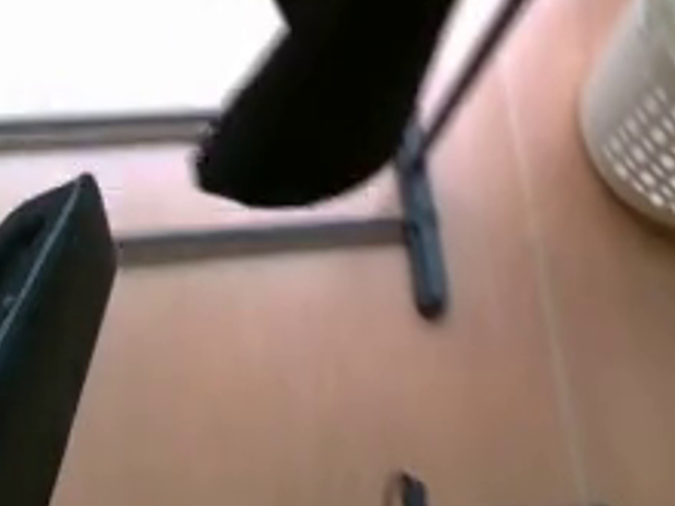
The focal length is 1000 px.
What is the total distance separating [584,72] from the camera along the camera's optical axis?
146.6 cm

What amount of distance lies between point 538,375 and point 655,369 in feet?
0.553

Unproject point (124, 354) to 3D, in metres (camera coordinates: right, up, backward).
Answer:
(-0.254, -0.122, -1.230)

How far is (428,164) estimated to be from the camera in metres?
1.365

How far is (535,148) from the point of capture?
1408 mm

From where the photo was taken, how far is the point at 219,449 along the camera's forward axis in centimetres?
121.3

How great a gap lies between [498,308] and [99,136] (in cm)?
56.2

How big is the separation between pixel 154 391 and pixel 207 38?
0.488 meters

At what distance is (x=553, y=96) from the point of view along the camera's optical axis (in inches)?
56.77

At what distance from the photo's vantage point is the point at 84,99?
132.5 cm

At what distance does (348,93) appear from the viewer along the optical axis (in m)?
0.512

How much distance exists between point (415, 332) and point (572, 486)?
0.279 meters

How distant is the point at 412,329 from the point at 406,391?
0.080m

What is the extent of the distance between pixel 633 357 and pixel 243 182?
90.9cm

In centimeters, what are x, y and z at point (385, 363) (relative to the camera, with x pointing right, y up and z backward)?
(6.2, -14.0, -127.5)

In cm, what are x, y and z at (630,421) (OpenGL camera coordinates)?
(38.7, -22.2, -130.0)

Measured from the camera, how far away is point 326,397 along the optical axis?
1251 millimetres

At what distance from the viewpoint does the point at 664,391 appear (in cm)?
132.2
